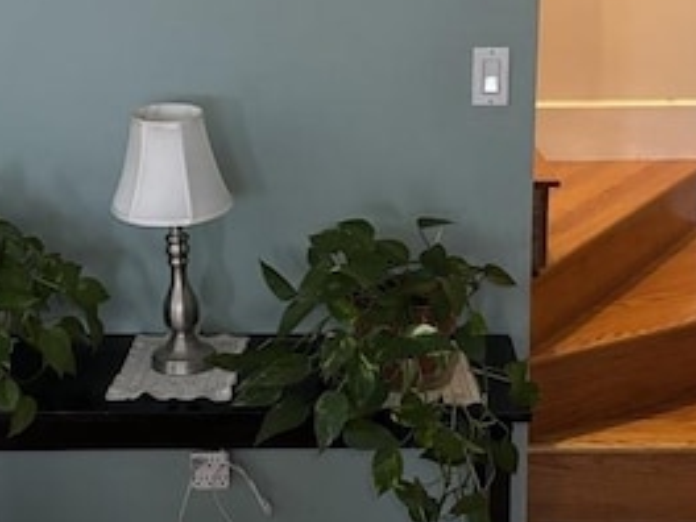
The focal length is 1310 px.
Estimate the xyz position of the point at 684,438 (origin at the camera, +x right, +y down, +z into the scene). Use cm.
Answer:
(69, 37, 272)

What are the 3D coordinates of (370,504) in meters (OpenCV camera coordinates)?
(0.05, 0.49, 2.67)

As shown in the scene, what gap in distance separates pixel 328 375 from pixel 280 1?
0.70m

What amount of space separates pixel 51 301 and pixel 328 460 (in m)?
0.63

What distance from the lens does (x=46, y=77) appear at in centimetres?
242

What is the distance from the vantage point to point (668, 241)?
11.2ft

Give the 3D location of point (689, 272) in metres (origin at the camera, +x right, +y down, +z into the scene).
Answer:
(0.85, 0.03, 3.25)

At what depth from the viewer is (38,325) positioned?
222 cm

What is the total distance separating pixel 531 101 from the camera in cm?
240

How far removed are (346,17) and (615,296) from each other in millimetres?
1093

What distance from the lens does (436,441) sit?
209 centimetres

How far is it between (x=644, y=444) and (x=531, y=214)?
567 millimetres

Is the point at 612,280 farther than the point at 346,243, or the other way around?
the point at 612,280

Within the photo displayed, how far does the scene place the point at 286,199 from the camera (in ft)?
8.13

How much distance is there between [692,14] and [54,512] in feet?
6.97

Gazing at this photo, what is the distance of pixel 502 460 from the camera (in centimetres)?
219

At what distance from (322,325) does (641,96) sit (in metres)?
1.60

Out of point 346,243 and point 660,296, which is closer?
point 346,243

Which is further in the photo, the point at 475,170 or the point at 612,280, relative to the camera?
the point at 612,280

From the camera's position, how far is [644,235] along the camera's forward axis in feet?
10.7

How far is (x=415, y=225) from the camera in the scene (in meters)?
2.47
